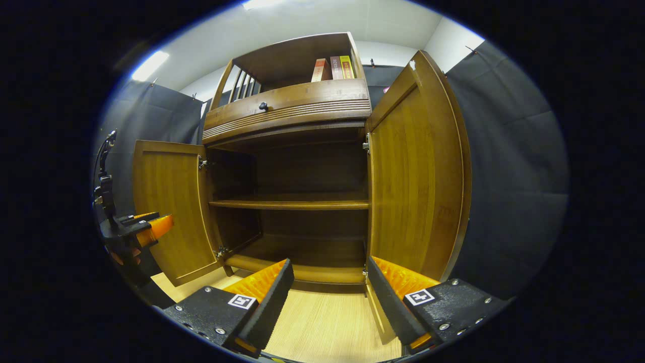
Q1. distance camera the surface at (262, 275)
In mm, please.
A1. 112

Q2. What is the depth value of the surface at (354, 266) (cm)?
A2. 54

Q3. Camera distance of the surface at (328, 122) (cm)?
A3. 40

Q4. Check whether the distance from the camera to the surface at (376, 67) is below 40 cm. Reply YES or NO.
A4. NO

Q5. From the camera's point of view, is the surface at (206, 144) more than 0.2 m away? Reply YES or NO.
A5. YES

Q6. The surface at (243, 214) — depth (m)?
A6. 0.75

